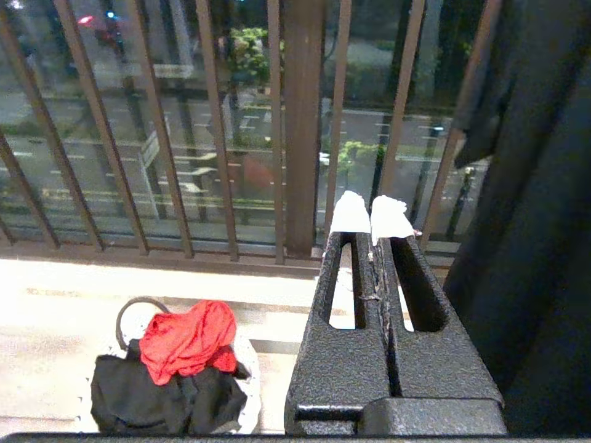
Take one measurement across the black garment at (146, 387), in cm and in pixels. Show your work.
Physical size ≈ 30.9 cm
Opposite edges: (91, 387), (239, 387)
Apparent size = 239 − 91 = 148 px
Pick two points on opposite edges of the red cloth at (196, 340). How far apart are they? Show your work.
Physical size ≈ 20.3 cm
Opposite edges: (141, 350), (235, 333)
Apparent size = √((235 − 141)² + (350 − 333)²) = 96 px
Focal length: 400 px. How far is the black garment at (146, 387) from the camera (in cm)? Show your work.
Distance = focal length × physical size ÷ apparent size = 400 × 30.9 ÷ 148 = 83.5 cm
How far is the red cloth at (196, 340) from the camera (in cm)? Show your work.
Distance = focal length × physical size ÷ apparent size = 400 × 20.3 ÷ 96 = 84.6 cm
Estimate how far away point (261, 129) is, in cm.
92.2
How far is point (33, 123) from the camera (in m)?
0.94
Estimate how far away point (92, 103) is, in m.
0.89
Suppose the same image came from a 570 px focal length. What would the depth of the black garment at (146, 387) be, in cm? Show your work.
Distance = focal length × physical size ÷ apparent size = 570 × 30.9 ÷ 148 = 119.0 cm
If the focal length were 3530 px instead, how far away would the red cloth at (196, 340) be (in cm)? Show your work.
Distance = focal length × physical size ÷ apparent size = 3530 × 20.3 ÷ 96 = 746.4 cm
